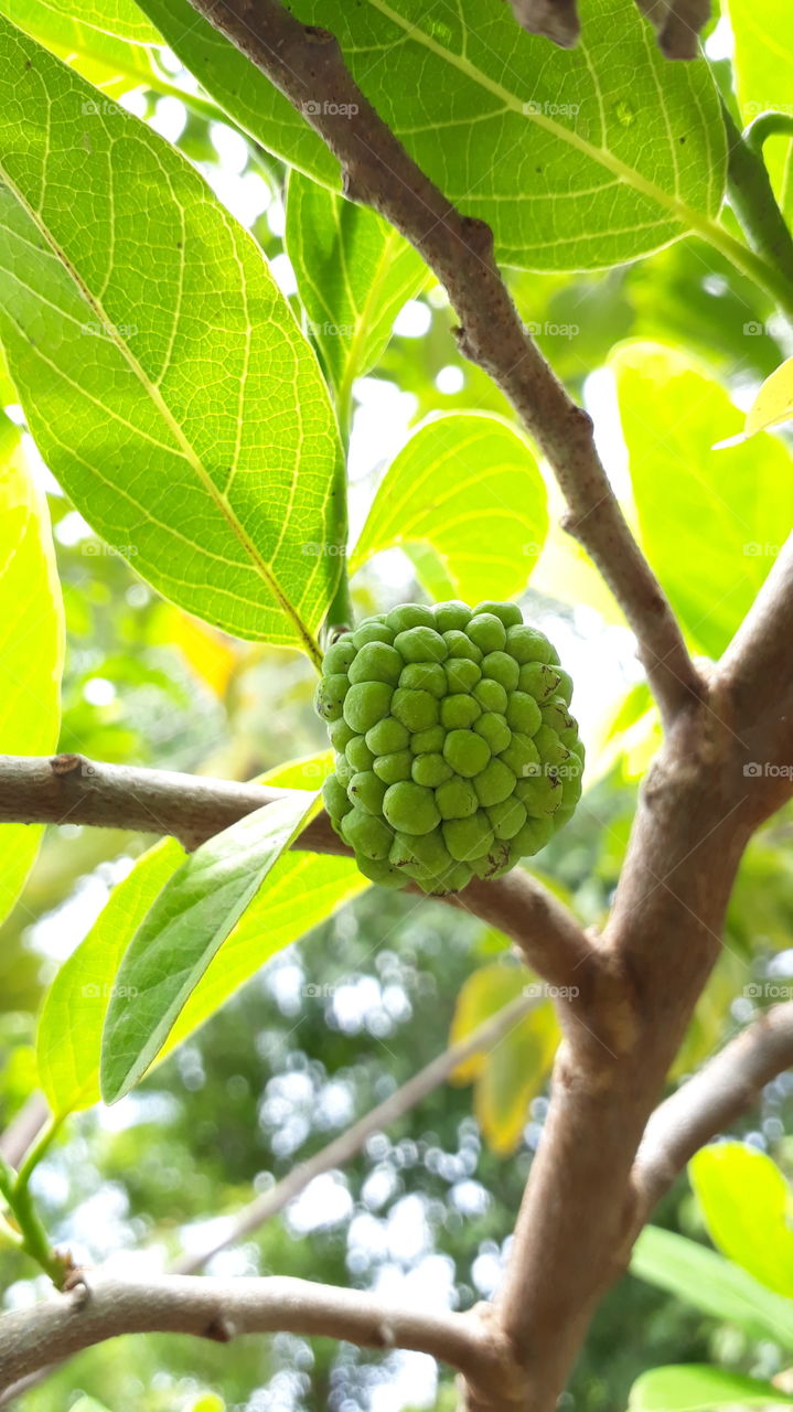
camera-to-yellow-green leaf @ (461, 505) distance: 12.8 in
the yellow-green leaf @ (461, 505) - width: 1.5 in
